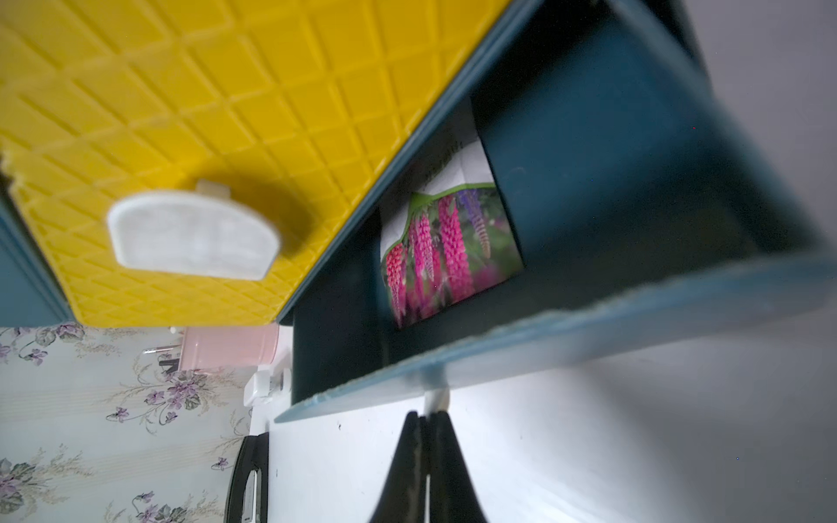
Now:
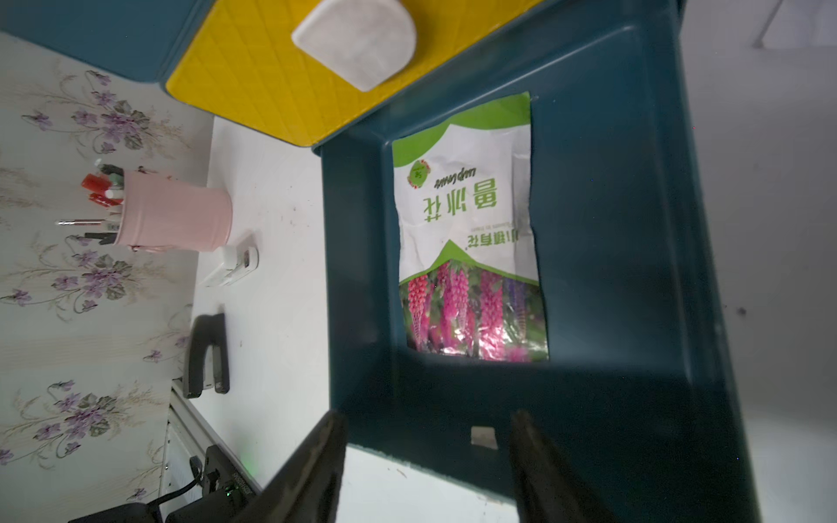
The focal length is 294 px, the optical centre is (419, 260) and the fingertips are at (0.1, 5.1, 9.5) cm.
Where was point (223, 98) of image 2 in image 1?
[142, 314]
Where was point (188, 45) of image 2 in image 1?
[60, 288]
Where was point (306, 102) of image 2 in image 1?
[227, 294]
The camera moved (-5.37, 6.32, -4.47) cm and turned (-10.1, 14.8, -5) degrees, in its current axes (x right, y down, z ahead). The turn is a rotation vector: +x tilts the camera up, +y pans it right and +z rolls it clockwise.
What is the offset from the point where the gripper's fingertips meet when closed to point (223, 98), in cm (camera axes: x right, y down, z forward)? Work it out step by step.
Same point in image 1: (142, 314)
Lens distortion: small
Corrected for the turn = (142, 314) rotated by (10.1, -14.8, 5) degrees = (-50, 235)
Shift in x = -50 - 223 = -273 px
Pixels from centre = -50 - 419 = -469 px
Depth = (focal length * move right - pixels from centre * move ahead) / shift = (294 * (-5.37) - (-469) * (-4.47)) / (-273) = (-1578.78 - 2096.43) / (-273) = -3675.21 / (-273) = 13.5 cm
Right of the camera ≈ -9.1 cm
Down from the camera ≈ -7.0 cm
Offset = (right, down, depth) - fingertips = (-9.1, -7.0, 13.5) - (0.1, 5.1, 9.5) = (-9.2, -12.1, 4.0) cm
Would closing now pinch that exact spot? no
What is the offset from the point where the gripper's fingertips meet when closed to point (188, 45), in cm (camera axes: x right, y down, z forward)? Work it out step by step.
Same point in image 1: (60, 288)
Lens distortion: small
Corrected for the turn = (60, 288) rotated by (10.1, -14.8, 5) degrees = (-231, 184)
Shift in x = -231 - 188 = -419 px
Pixels from centre = -231 - 419 = -650 px
Depth = (focal length * move right - pixels from centre * move ahead) / shift = (294 * (-5.37) - (-650) * (-4.47)) / (-419) = (-1578.78 - 2905.5) / (-419) = -4484.28 / (-419) = 10.7 cm
Right of the camera ≈ -8.5 cm
Down from the camera ≈ -7.3 cm
Offset = (right, down, depth) - fingertips = (-8.5, -7.3, 10.7) - (0.1, 5.1, 9.5) = (-8.6, -12.4, 1.2) cm
Would closing now pinch that exact spot? no
